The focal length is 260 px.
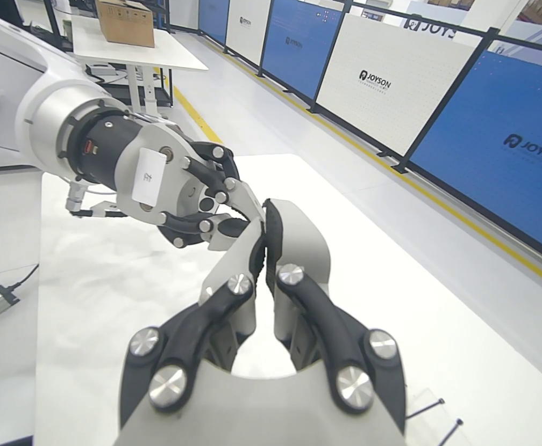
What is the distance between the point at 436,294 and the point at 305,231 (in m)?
0.448

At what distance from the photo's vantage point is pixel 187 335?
0.226 ft

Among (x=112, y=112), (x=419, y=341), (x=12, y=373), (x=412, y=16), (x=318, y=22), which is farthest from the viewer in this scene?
(x=318, y=22)

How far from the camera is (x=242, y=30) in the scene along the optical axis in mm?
3819

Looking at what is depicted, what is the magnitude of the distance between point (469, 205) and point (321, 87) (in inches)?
78.80

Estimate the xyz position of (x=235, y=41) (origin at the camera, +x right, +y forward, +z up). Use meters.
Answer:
(-0.596, 4.037, 3.073)

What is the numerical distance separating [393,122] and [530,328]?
186.2 cm

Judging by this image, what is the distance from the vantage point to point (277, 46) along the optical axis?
3306mm

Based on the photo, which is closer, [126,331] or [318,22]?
[126,331]

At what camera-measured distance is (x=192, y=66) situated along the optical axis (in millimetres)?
1269

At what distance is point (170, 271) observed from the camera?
0.344m

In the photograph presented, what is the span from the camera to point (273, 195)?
1.801 feet

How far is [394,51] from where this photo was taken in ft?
7.139

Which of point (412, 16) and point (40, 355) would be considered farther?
point (412, 16)

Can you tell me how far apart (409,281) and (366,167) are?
6.519 ft

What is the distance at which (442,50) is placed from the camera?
1.908 meters

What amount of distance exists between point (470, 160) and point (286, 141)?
1.492 m

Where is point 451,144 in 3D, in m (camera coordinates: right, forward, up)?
(1.486, 2.002, 0.648)

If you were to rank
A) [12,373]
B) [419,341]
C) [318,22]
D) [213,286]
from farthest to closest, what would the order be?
1. [318,22]
2. [12,373]
3. [419,341]
4. [213,286]

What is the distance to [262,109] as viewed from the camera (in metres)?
2.703

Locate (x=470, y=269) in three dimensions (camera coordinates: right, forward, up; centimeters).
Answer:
(122.8, 149.9, -28.5)

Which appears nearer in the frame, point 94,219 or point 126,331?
point 126,331
